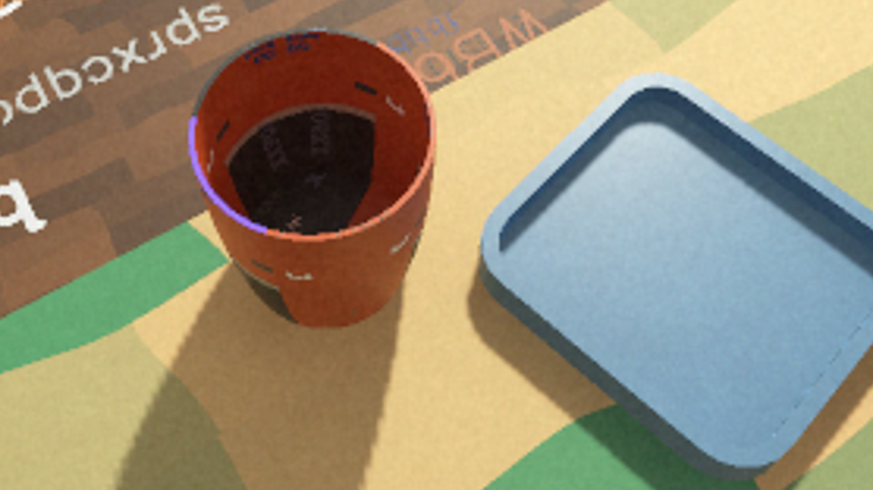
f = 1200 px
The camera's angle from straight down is 25 degrees.
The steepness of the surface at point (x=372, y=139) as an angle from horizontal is 84 degrees.
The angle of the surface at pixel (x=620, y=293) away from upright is 90 degrees.
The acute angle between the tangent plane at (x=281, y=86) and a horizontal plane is 88 degrees.
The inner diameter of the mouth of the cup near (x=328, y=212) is 2 in.
